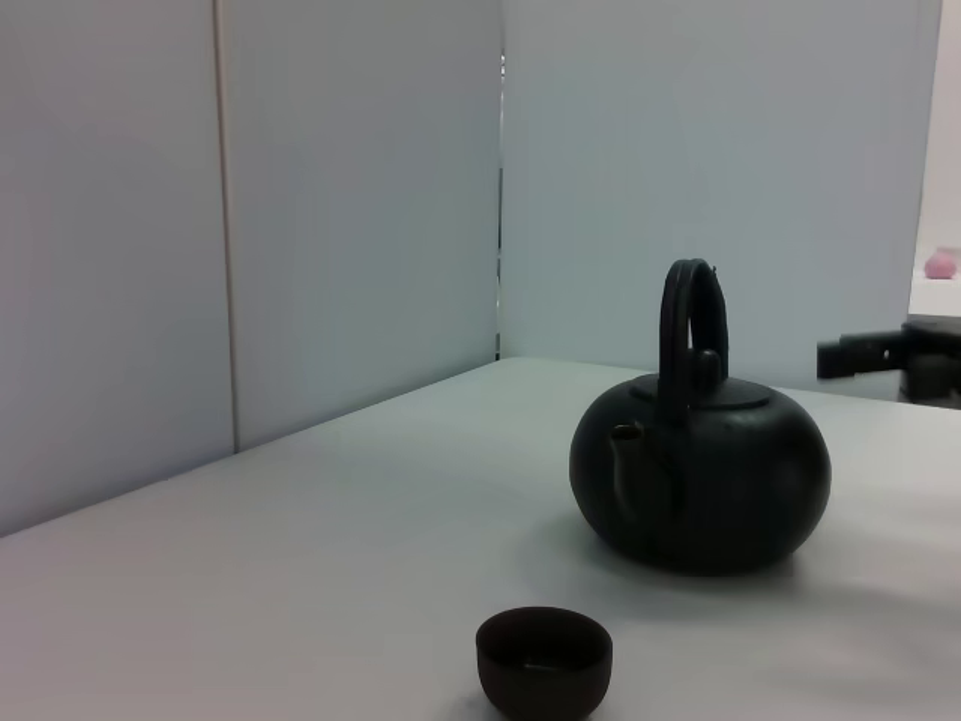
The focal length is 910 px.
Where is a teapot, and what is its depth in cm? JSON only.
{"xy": [701, 478], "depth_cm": 42.8}
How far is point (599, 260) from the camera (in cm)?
95.3
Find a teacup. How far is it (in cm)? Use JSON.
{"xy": [544, 658], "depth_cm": 35.9}
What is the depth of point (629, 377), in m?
0.922
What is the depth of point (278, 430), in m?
0.707
